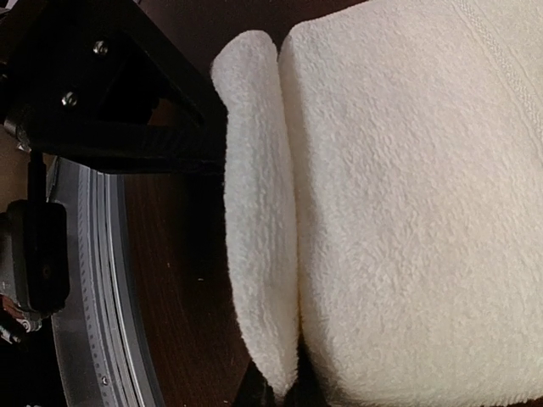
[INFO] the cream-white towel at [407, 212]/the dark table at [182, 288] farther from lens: the dark table
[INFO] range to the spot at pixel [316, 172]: 98 millimeters
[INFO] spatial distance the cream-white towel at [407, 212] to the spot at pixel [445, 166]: 18 millimeters
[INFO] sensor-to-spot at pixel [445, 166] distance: 74 millimeters
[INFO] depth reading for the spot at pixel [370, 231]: 85 millimeters
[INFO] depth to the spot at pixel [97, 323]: 242 millimeters
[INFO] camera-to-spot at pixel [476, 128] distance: 68 millimeters
